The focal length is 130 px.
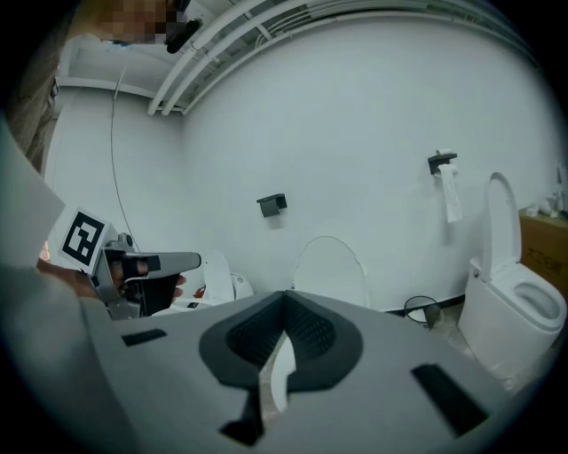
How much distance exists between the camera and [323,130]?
715mm

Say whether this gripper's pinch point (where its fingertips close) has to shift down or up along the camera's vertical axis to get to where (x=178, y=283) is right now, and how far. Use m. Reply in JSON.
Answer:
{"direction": "down", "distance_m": 0.040}

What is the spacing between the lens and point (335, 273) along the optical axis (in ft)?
1.887

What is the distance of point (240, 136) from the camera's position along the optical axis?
3.122ft

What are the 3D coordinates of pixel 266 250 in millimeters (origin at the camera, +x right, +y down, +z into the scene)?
(-140, 212, 1060)

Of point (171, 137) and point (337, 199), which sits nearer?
point (337, 199)

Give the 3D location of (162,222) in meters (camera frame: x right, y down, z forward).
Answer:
(-1.227, -0.022, 1.082)

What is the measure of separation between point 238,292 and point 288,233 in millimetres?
538

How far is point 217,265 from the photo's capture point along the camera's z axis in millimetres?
883

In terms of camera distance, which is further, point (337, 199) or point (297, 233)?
point (297, 233)

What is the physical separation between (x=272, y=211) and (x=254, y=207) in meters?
0.230

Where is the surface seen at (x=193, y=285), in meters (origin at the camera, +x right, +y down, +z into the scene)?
(-0.983, 0.669, 1.208)

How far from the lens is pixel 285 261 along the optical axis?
1011 mm

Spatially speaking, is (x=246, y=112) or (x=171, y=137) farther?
(x=171, y=137)

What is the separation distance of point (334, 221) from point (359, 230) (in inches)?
6.69

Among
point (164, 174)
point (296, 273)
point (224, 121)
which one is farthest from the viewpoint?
point (164, 174)

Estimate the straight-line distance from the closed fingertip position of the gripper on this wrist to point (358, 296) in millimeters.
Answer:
598

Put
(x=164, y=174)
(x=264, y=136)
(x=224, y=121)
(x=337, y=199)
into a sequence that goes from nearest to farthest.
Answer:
(x=337, y=199) < (x=264, y=136) < (x=224, y=121) < (x=164, y=174)

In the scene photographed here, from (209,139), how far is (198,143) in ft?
0.649

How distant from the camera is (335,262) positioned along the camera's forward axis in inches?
22.78

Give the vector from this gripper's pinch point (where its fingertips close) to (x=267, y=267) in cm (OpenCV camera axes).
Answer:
(-13.1, 31.1, 98.6)

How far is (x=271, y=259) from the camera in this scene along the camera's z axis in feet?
3.487

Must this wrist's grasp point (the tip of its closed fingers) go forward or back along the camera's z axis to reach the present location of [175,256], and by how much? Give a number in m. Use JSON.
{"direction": "forward", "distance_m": 0.028}

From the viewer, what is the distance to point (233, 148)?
100.2 centimetres

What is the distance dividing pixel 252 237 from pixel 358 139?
1024mm

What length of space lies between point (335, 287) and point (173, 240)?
1.518 m

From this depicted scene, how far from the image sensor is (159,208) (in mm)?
1062
